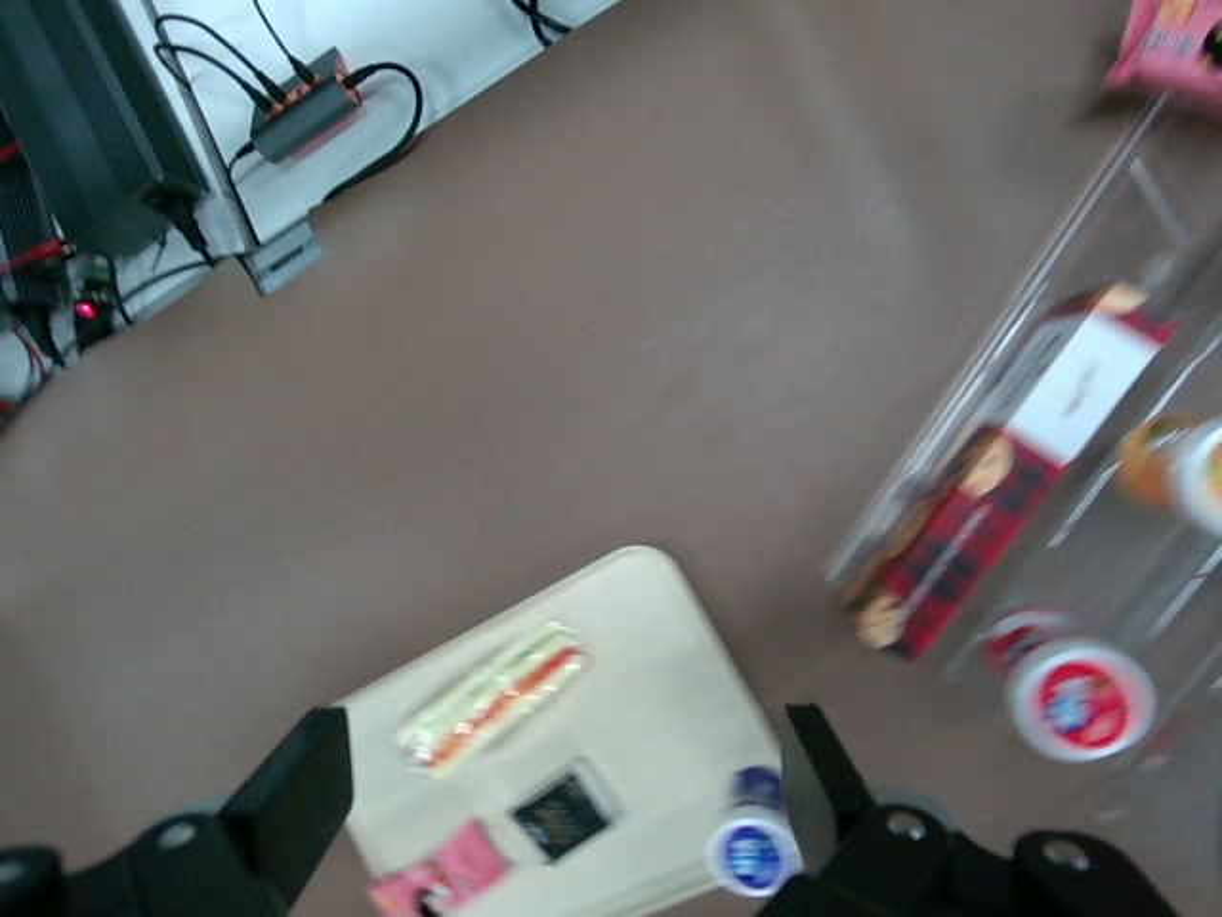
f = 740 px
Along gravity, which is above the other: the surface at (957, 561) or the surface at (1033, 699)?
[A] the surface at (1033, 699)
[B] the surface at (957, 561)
[A]
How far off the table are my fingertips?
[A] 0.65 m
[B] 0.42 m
[B]
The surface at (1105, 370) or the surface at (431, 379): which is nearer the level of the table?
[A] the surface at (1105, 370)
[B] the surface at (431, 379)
[B]
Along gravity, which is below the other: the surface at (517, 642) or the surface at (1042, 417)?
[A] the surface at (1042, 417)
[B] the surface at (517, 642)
[B]
